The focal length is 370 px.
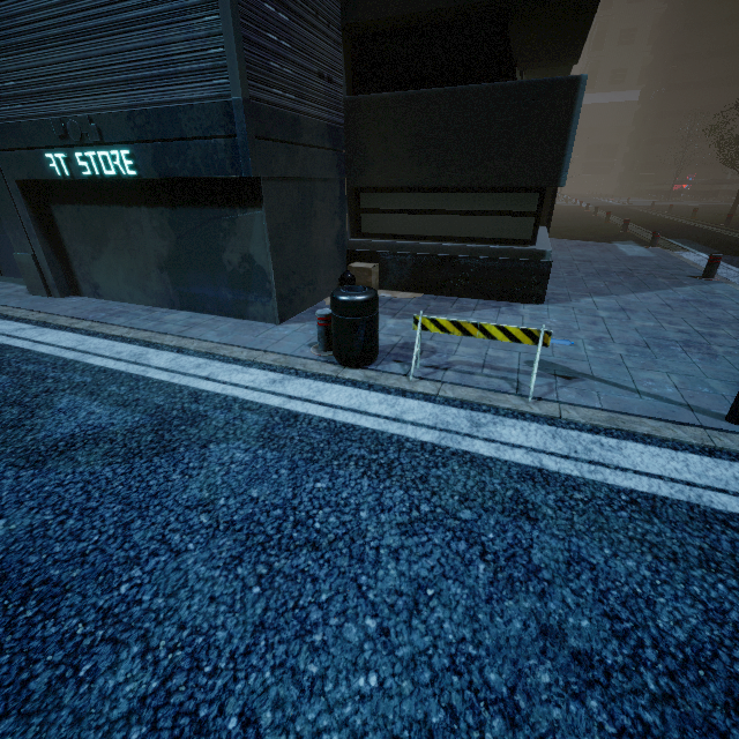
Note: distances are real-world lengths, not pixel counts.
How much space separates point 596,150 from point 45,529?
9956 centimetres

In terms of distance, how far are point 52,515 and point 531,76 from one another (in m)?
15.3

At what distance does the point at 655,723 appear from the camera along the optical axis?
5.33 ft

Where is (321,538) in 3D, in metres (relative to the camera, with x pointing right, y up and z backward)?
(-0.32, -1.13, -2.48)

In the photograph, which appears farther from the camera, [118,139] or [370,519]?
[118,139]

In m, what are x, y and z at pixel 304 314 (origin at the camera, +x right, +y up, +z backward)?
(-1.16, 0.97, -6.56)

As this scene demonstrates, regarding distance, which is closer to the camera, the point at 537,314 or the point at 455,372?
the point at 455,372

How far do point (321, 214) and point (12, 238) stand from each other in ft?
20.6

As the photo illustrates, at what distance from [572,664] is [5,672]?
9.13 ft

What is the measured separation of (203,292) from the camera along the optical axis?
6.42m

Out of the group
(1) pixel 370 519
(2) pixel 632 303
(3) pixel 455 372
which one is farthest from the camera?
(2) pixel 632 303

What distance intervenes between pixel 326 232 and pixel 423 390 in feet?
14.1

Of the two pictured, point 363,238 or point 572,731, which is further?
point 363,238

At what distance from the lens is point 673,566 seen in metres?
2.29

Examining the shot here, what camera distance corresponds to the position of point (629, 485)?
289cm

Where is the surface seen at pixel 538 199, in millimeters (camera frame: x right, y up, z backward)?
(3062, 3083, -6688)

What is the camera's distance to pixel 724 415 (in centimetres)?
367

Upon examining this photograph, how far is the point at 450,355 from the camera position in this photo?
4984mm

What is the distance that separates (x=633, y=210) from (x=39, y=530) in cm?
3889

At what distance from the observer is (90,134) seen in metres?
5.55

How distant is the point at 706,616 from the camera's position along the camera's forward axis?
2.02 metres

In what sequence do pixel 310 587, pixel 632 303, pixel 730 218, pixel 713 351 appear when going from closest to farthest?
1. pixel 310 587
2. pixel 713 351
3. pixel 632 303
4. pixel 730 218

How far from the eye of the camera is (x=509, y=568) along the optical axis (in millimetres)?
2277
